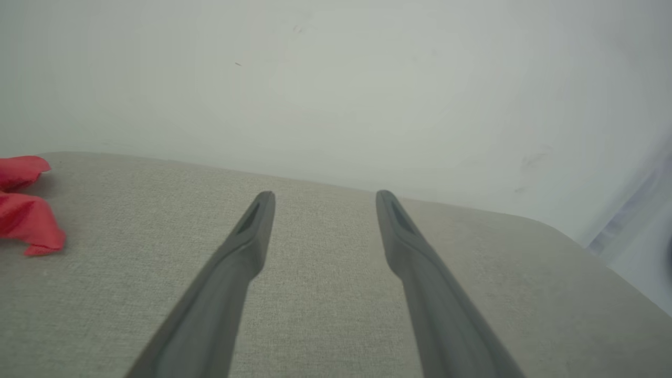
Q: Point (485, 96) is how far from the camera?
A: About 62.6 cm
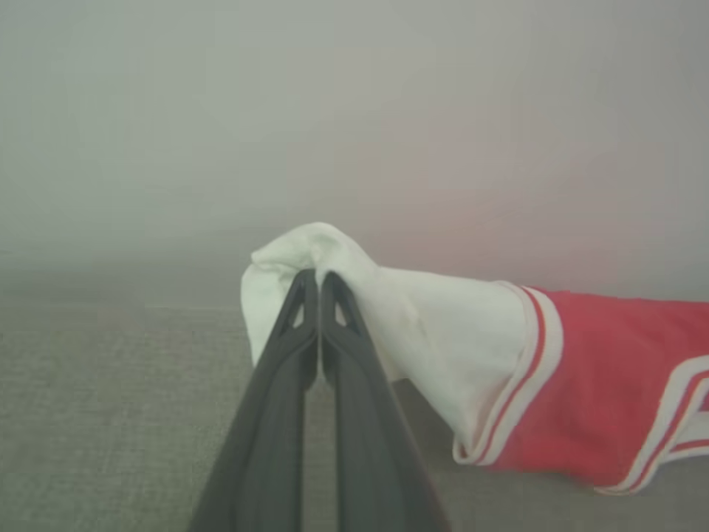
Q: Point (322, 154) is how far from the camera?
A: About 27.7 cm
